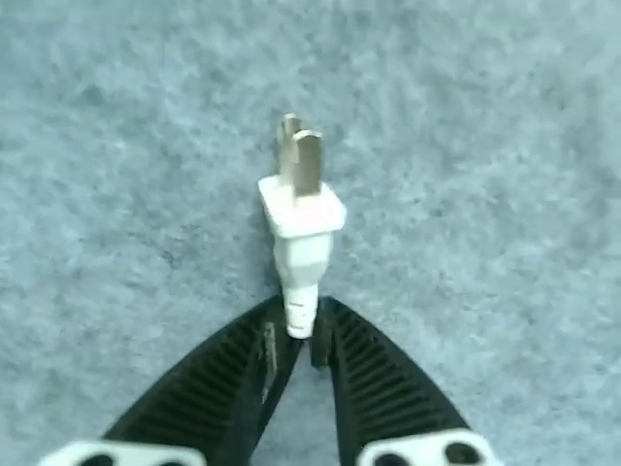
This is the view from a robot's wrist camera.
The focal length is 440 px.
Operator: Give me the direct distance from the white two-prong plug at 301,210 to the point at 189,321. (in millimetres)
Robot: 49mm
Operator: Give me the direct distance from the point at 204,146 to the point at 539,442. (in millimetres)
Robot: 122mm
Operator: Give me the direct distance from the point at 563,22 to the point at 577,356. (in millimetres)
Robot: 80mm
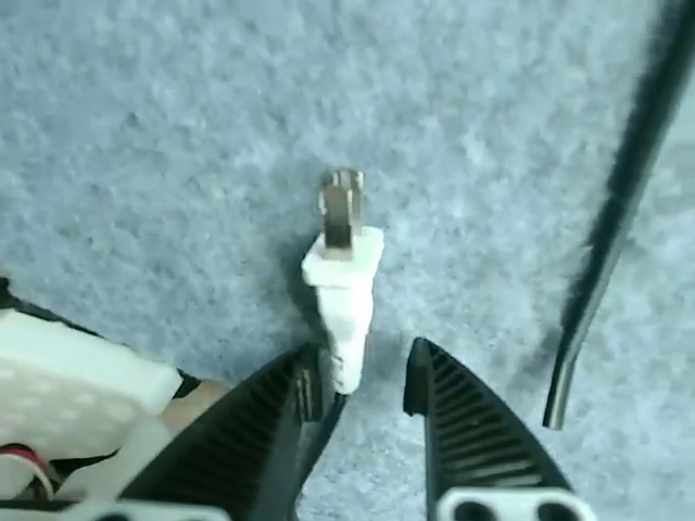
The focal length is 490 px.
Operator: Give me the direct distance from the point at 669,224 to the plug at 343,271. (in millimetres)
Robot: 70mm
Operator: Give me the direct distance from the point at 424,315 to the point at 268,131. (in millimetres)
Robot: 57mm
Operator: Give me the direct distance from the point at 607,126 to the point at 463,139. (in millimetres)
Robot: 28mm
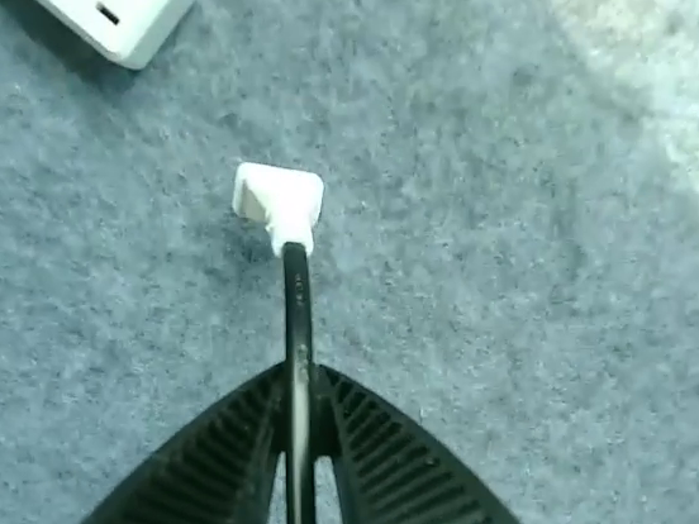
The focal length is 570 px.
Operator: Give me the direct distance from the point at 471,415 to the point at 415,487. (in millimetres)
Robot: 112mm
Operator: Give me the direct distance from the point at 545,65 to the point at 661,237. (in millimetres)
Robot: 69mm
Operator: Give me the direct distance from the point at 56,79 to the point at 342,194. (in millimetres)
Robot: 87mm
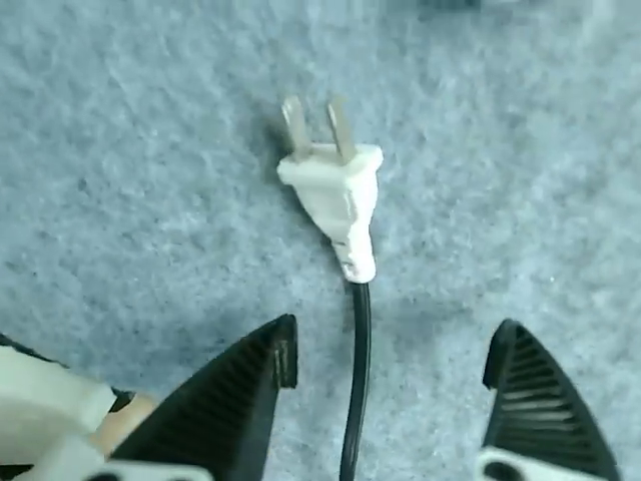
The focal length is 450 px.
Operator: Give me the direct distance from the loose white two-prong plug at 336,195 to the point at 354,70. (in millimetres)
Robot: 30mm
Operator: Give me the direct distance from the point at 86,84 to the point at 436,216. (in millimetres)
Robot: 94mm
Operator: Give me the direct distance from the point at 121,72 to the point at 499,284. (in millimetres)
Robot: 113mm
